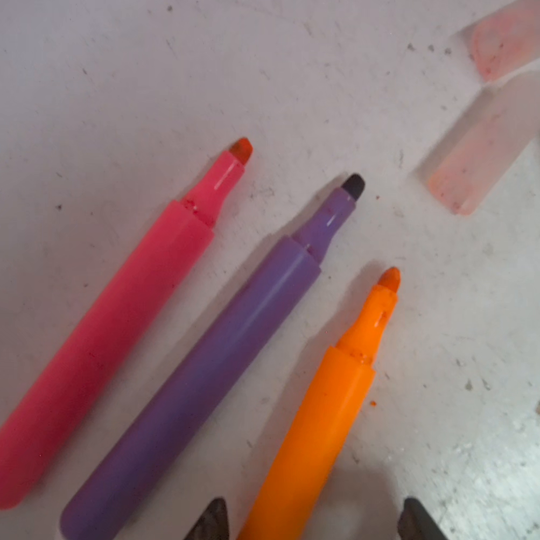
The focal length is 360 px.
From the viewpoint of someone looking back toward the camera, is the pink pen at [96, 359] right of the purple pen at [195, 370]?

yes

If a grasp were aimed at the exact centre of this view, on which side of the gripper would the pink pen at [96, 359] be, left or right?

left

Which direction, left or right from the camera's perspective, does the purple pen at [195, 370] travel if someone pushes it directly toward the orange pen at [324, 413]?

right

